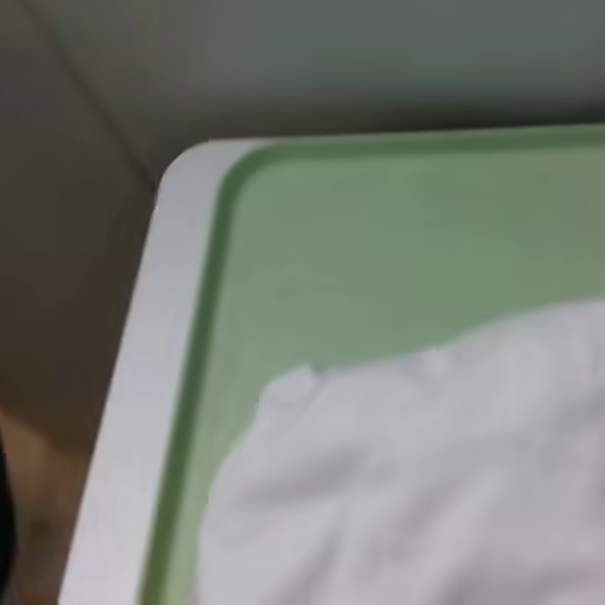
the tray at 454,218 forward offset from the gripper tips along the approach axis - 14.7 inches
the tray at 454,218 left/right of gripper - right
